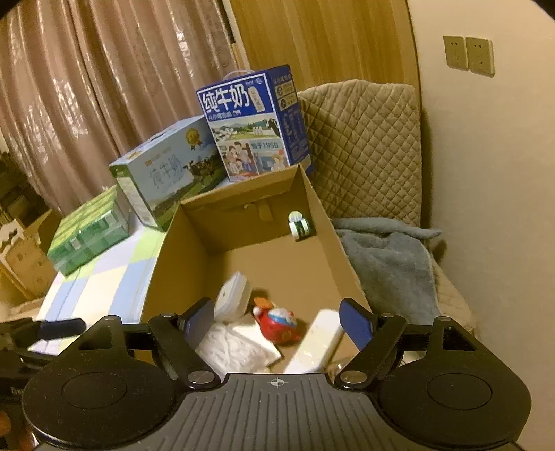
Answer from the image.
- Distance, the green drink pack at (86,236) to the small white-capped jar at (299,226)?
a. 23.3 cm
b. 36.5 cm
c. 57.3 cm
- c. 57.3 cm
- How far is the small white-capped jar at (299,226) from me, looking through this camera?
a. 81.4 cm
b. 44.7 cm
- b. 44.7 cm
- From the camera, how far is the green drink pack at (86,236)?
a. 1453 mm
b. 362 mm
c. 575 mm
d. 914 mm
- c. 575 mm
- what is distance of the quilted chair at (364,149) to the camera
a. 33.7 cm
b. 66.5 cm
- b. 66.5 cm
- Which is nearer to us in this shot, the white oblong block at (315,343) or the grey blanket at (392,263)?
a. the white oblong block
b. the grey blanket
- a. the white oblong block
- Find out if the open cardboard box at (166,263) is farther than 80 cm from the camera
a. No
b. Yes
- a. No
